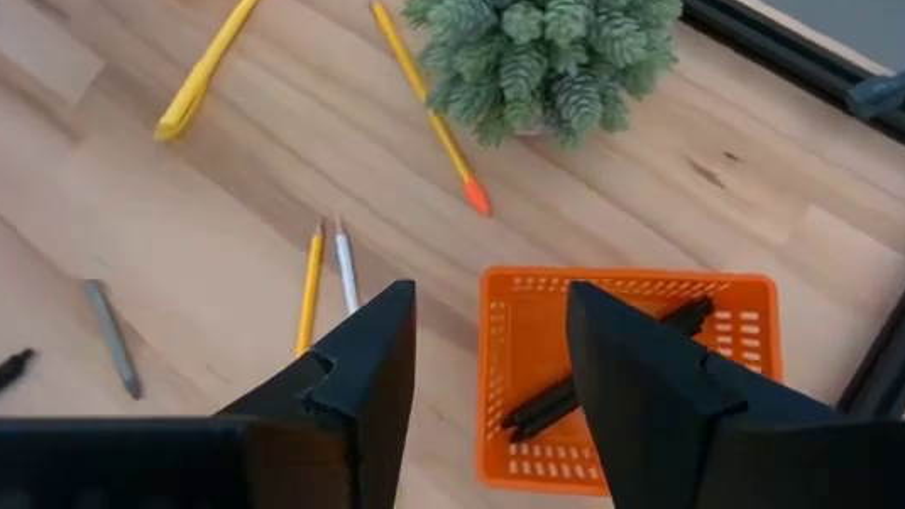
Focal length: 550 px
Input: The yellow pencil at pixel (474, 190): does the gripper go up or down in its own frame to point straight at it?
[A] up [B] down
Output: [B] down
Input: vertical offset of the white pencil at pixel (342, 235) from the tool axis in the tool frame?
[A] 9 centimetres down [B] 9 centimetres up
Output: [A] 9 centimetres down
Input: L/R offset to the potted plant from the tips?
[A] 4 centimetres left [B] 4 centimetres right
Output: [B] 4 centimetres right
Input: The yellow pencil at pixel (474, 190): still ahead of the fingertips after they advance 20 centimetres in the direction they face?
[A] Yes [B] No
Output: [A] Yes
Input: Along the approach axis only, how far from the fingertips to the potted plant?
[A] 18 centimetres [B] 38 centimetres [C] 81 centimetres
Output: [A] 18 centimetres
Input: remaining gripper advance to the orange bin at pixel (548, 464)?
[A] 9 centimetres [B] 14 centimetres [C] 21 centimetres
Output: [B] 14 centimetres
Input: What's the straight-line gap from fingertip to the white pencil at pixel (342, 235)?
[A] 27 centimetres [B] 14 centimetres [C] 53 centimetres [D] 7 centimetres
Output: [A] 27 centimetres
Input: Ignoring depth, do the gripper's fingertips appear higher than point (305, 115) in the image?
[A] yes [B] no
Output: [B] no
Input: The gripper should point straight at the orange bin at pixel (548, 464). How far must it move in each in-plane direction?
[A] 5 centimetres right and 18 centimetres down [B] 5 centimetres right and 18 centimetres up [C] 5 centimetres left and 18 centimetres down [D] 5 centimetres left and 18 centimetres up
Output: [A] 5 centimetres right and 18 centimetres down
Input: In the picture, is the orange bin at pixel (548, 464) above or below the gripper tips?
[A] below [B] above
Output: [A] below
